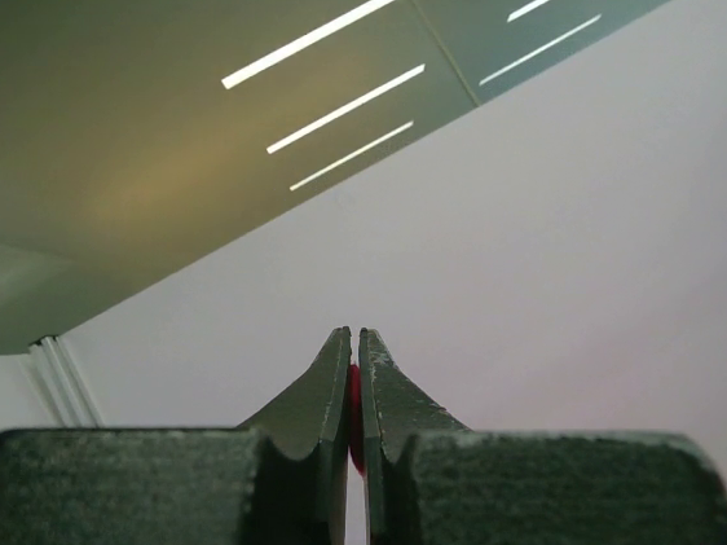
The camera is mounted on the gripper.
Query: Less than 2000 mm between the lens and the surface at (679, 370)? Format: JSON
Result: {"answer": true}
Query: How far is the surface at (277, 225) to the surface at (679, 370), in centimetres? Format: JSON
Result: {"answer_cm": 57.4}
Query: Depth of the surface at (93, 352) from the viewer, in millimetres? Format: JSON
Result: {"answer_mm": 689}
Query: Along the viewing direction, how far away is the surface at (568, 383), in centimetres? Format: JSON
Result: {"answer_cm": 67.1}
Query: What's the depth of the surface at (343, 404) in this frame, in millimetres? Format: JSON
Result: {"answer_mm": 89}
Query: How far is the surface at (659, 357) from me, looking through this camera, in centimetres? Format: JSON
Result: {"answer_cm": 67.1}
